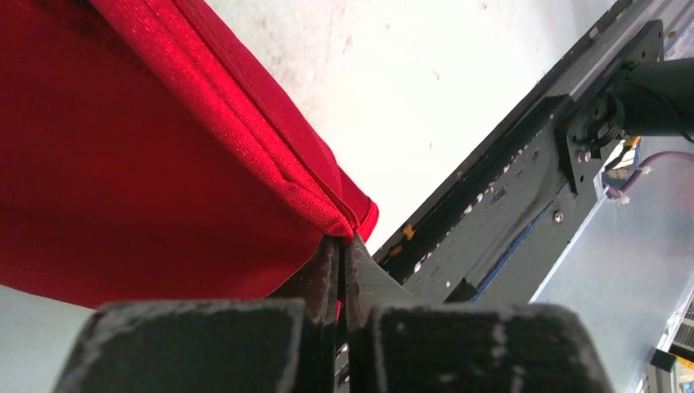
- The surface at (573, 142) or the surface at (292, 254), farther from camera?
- The surface at (573, 142).
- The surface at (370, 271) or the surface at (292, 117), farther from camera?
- The surface at (292, 117).
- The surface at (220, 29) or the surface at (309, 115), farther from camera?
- The surface at (309, 115).
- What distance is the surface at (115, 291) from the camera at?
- 0.128 meters.
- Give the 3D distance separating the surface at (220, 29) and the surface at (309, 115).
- 0.049 meters.
